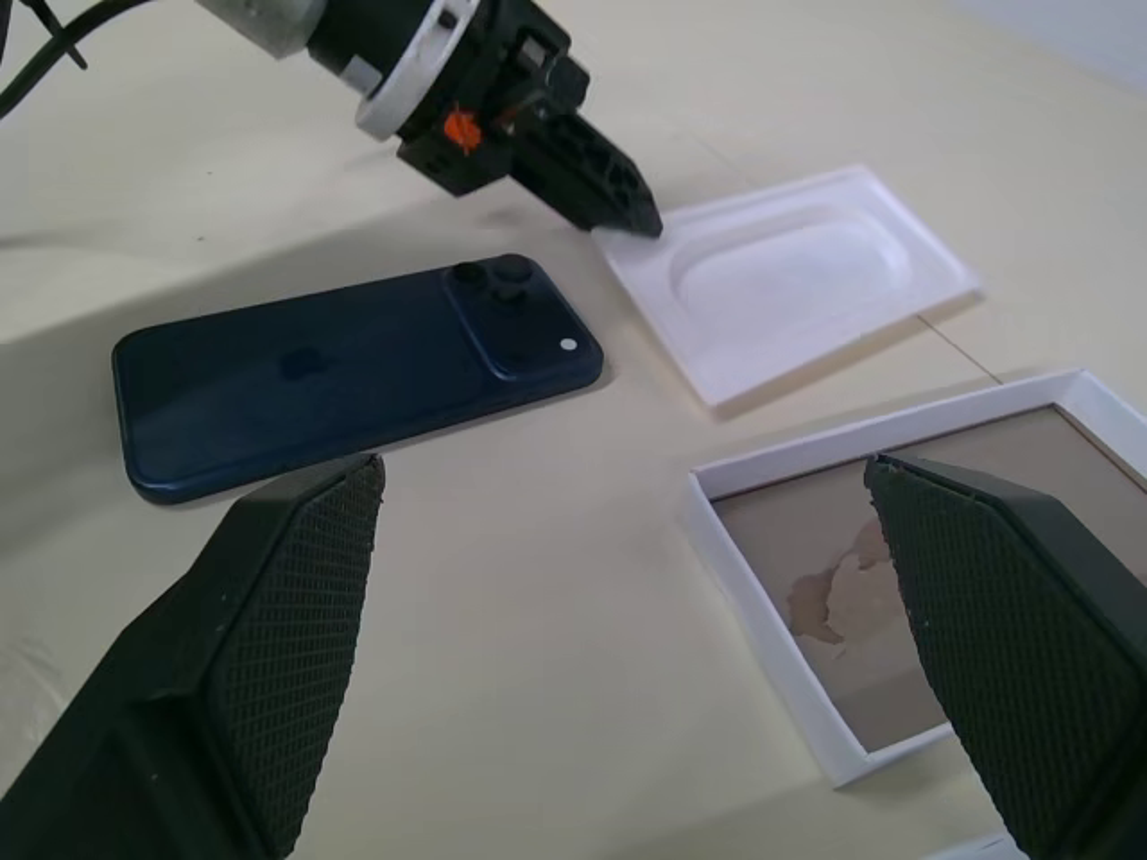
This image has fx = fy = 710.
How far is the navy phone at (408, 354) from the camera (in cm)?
23.9
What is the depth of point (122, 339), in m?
0.247
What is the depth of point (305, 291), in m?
0.276
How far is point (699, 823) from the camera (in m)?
0.158
